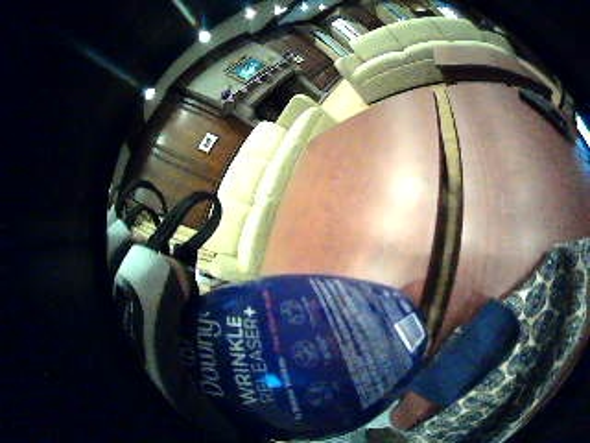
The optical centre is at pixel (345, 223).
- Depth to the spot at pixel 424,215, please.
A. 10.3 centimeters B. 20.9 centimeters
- B
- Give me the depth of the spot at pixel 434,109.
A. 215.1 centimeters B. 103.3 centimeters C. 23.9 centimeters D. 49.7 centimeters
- C
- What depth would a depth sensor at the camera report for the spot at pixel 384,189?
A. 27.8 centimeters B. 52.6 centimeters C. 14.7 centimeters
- A
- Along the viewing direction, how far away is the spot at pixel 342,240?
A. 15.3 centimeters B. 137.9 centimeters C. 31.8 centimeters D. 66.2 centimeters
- C
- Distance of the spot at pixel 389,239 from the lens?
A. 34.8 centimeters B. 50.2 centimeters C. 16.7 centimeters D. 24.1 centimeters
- D
